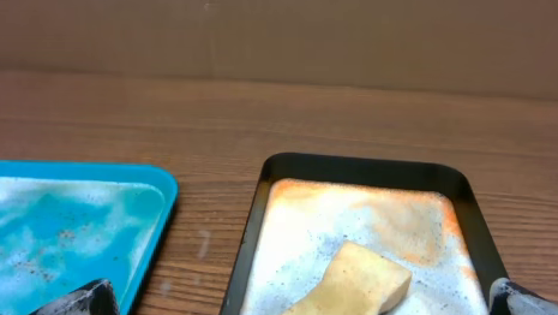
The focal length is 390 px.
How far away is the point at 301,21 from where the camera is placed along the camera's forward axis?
55.9 cm

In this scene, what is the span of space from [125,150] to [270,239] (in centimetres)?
22.9

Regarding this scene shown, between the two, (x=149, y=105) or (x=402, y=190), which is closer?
(x=402, y=190)

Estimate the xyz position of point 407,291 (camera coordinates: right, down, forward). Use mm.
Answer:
(91, 95, 271)

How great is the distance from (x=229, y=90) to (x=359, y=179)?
0.973ft

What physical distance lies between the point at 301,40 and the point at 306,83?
70mm

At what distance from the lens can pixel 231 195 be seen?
39.1 cm

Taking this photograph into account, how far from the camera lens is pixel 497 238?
0.337 meters

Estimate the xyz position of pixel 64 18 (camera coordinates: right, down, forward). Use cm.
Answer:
(-32.7, -21.1, 60.9)

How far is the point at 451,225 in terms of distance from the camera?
33.7 centimetres

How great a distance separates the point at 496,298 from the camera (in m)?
0.091

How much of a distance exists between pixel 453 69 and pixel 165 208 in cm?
45.9

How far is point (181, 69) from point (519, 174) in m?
0.500

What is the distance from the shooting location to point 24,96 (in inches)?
22.73

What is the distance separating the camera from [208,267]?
31.6 cm

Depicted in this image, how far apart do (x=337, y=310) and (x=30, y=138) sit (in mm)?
428

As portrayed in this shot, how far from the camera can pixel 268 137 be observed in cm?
48.4

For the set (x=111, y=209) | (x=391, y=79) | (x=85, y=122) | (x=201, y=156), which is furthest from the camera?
(x=391, y=79)

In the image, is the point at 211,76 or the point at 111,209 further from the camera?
the point at 211,76

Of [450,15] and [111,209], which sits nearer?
[111,209]

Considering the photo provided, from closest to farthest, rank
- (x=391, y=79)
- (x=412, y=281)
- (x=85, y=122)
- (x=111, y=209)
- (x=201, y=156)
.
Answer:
(x=412, y=281) → (x=111, y=209) → (x=201, y=156) → (x=85, y=122) → (x=391, y=79)

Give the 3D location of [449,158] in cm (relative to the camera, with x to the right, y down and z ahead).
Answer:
(20.1, 0.1, 44.7)

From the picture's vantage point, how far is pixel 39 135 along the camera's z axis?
0.487 metres
